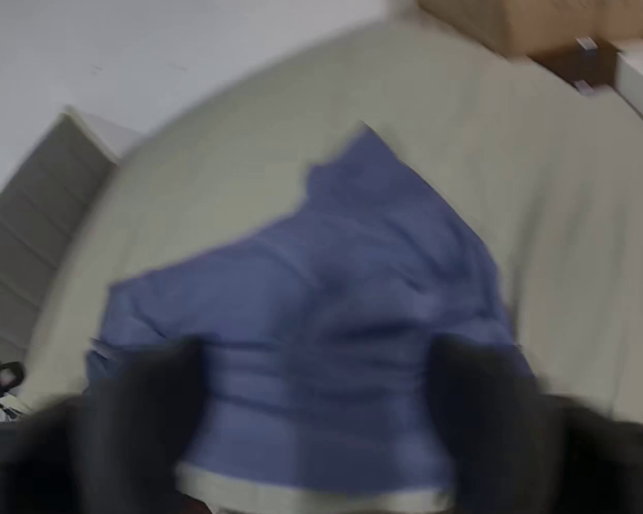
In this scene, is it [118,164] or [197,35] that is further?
[118,164]

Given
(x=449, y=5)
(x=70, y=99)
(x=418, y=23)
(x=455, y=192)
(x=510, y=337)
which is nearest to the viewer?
(x=510, y=337)

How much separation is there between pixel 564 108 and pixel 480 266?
12.95 inches

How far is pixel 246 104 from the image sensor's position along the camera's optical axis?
2.478 ft

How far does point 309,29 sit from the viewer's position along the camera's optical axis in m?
0.828

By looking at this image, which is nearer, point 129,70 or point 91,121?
point 129,70

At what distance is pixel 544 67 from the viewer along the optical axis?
0.376m

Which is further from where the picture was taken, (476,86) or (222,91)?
(222,91)

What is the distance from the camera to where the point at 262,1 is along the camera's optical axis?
0.725 m

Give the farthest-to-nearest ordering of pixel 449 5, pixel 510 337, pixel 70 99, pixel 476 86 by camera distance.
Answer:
1. pixel 70 99
2. pixel 449 5
3. pixel 476 86
4. pixel 510 337

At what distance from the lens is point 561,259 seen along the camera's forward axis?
0.801 ft

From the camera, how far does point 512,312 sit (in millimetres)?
248

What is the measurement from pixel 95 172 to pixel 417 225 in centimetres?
136.5

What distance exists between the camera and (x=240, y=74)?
37.38 inches

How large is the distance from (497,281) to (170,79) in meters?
1.253

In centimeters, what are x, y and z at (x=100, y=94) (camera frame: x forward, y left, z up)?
(90.2, 97.8, 67.2)

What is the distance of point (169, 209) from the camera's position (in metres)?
0.602

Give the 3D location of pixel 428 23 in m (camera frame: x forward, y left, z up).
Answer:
(0.637, -0.328, 0.672)

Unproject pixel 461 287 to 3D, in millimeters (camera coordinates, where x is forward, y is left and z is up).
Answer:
(272, -138, -33)

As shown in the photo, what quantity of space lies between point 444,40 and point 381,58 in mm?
174

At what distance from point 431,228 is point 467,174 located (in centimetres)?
11.0

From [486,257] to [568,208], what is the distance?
12.8 centimetres

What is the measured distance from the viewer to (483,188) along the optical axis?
1.063 feet
